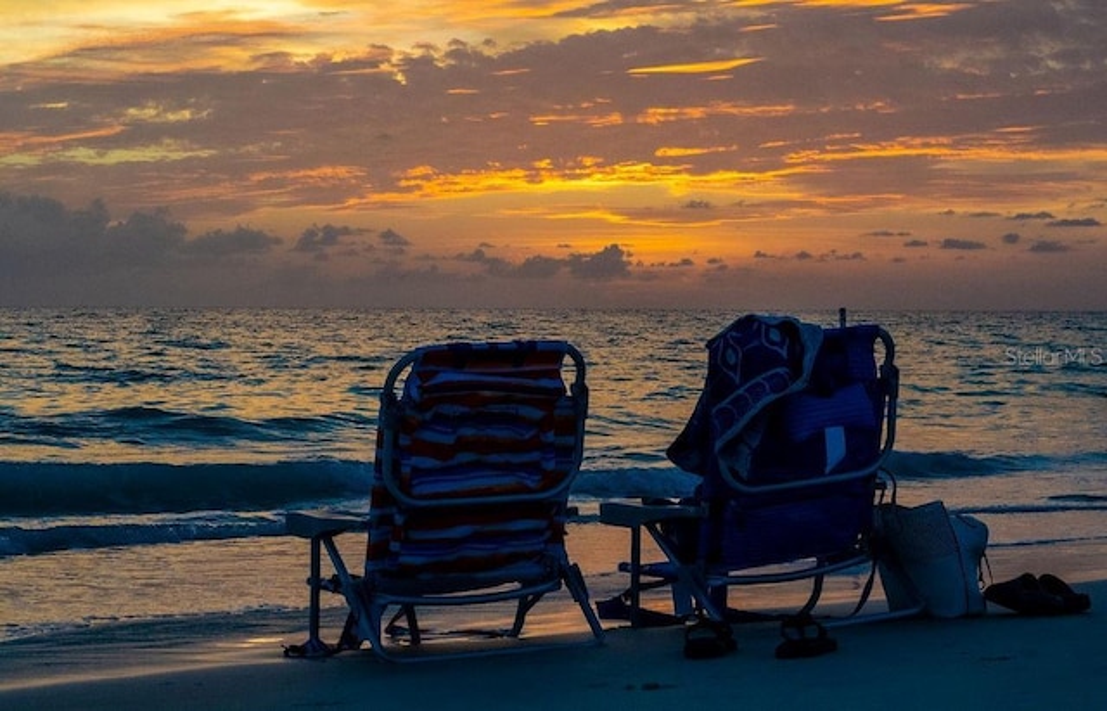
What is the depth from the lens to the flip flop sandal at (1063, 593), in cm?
618.8
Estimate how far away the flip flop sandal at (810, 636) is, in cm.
528.9
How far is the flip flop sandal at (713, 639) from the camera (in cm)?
533.6
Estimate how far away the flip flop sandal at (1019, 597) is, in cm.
611.7
